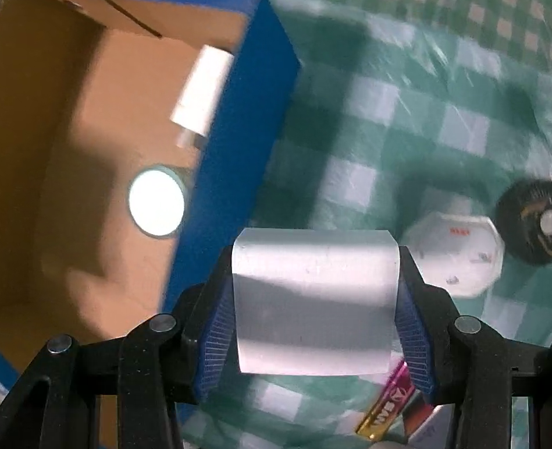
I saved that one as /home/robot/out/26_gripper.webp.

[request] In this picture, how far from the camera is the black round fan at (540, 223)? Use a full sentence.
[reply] The range from the camera to the black round fan at (540, 223) is 18.1 centimetres.
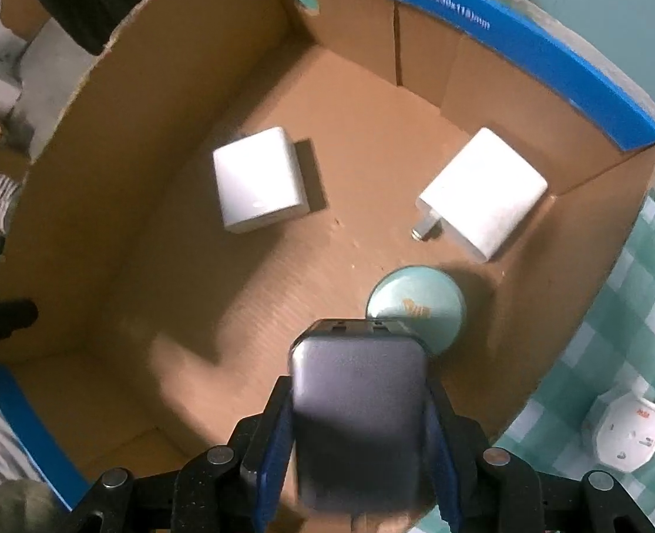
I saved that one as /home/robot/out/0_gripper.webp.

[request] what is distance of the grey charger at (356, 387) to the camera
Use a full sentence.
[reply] From where the picture was taken, the grey charger at (356, 387) is about 9.4 centimetres away.
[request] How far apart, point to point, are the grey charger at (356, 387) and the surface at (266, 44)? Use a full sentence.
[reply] A straight line from the grey charger at (356, 387) to the surface at (266, 44) would be 23.2 centimetres long.
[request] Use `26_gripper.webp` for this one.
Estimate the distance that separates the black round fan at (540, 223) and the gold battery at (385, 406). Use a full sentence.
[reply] As the crow flies, the black round fan at (540, 223) to the gold battery at (385, 406) is 16.8 centimetres.
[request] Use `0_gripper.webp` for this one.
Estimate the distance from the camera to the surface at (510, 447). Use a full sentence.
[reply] The camera sees the surface at (510, 447) at a depth of 18.8 centimetres.
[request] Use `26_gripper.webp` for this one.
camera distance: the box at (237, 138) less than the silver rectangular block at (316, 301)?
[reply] No
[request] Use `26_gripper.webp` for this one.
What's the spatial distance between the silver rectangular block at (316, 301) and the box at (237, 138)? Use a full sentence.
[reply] In the real scene, the silver rectangular block at (316, 301) and the box at (237, 138) are separated by 10.3 centimetres, point to point.
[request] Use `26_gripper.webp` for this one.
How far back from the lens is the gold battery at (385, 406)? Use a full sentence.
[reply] From the lens, the gold battery at (385, 406) is about 23.4 centimetres away.
